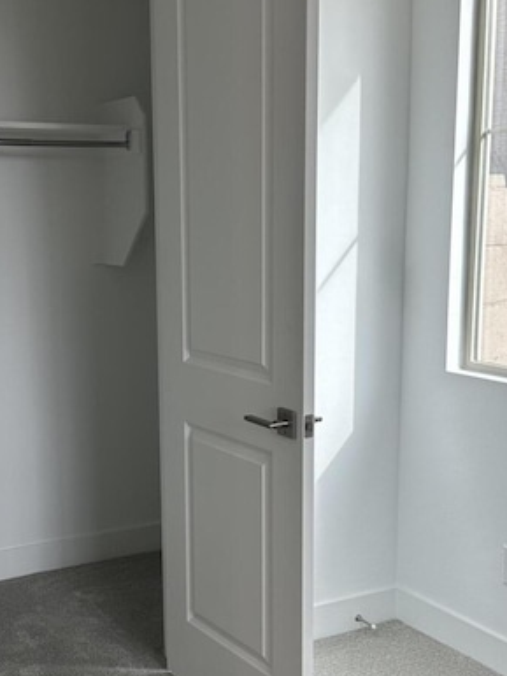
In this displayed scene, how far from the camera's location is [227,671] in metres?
2.76

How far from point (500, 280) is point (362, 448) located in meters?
0.68

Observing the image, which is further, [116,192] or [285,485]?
[116,192]

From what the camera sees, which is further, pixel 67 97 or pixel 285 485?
pixel 67 97

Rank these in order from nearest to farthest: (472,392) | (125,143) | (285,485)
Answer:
(285,485)
(472,392)
(125,143)

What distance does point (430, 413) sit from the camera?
10.6 feet

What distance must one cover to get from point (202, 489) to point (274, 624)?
0.43 metres

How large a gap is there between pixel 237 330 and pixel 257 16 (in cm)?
74

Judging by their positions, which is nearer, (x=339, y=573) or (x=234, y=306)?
(x=234, y=306)

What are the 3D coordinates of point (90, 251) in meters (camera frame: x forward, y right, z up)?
(3.92, -0.62, 0.32)

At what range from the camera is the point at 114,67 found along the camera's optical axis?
12.9 feet

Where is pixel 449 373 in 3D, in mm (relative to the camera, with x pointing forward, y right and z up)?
(3151, 589, -108)

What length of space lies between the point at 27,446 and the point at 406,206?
5.48ft

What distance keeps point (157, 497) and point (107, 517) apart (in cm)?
22

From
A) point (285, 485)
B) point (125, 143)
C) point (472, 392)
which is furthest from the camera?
point (125, 143)

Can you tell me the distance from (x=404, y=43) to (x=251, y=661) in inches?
72.8

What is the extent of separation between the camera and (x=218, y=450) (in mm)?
2721

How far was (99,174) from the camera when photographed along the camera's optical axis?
391 centimetres

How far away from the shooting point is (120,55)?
12.9 feet

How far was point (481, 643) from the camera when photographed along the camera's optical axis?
10.2ft

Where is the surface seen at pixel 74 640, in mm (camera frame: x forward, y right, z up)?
(3275, -573, -967)

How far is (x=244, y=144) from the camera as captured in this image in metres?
2.49

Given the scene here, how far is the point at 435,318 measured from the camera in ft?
10.5
